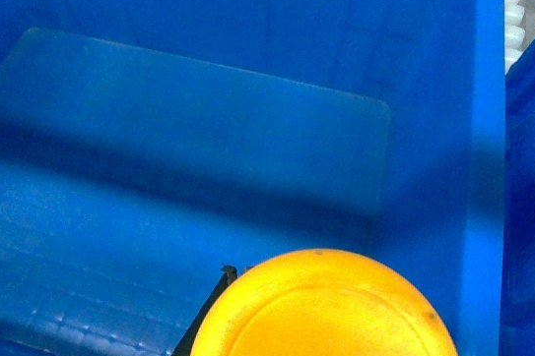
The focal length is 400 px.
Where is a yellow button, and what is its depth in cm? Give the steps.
Pixel: (326, 340)
Edge pixels: (195, 337), (450, 337)
Size in the image = 450 - 195 = 255 px
Real size ≈ 4.0 cm
Depth = focal length * real size / size in the image = 400 * 4.0 / 255 = 6.3 cm
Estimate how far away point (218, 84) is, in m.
0.391
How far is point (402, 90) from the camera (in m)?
0.347
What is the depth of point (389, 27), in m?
0.303
